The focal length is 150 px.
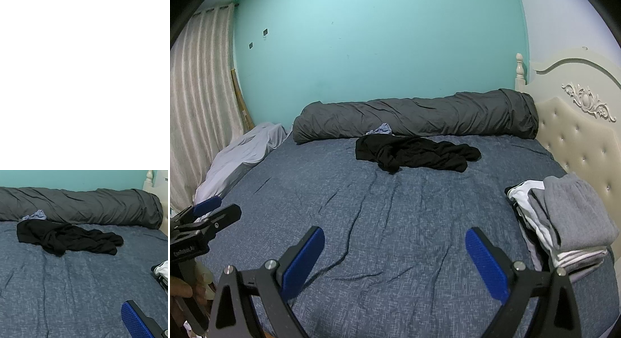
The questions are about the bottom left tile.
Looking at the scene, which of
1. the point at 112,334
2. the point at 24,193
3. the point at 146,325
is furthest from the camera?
the point at 24,193

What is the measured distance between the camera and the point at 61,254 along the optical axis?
77.5 centimetres

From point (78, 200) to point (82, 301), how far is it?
792 mm

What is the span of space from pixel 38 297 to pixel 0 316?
154 millimetres

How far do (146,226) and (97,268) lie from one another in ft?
2.384

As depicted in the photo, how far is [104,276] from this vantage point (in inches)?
27.67

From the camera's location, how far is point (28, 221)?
32.31 inches

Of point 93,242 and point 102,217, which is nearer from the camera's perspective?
point 93,242

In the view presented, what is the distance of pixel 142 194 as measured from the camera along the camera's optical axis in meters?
1.161

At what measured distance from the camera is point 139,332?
0.281 feet

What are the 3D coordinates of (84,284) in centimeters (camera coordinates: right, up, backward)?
(0.6, -12.6, -63.7)

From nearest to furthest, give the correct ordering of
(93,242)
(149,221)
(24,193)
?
(93,242), (24,193), (149,221)

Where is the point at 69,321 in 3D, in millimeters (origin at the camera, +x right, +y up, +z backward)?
(-41, -225, -476)

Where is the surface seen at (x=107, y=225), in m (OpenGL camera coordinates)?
(0.183, 0.217, -1.159)

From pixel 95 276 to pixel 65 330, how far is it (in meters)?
0.299

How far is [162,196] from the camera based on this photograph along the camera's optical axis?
1152 millimetres

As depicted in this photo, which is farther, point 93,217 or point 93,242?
point 93,217

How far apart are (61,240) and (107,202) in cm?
53.7

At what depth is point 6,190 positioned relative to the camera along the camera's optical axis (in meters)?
0.978

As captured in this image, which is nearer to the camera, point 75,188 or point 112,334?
point 112,334

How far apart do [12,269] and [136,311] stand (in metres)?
0.619

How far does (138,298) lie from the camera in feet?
2.030

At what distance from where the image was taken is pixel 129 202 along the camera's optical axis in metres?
1.147
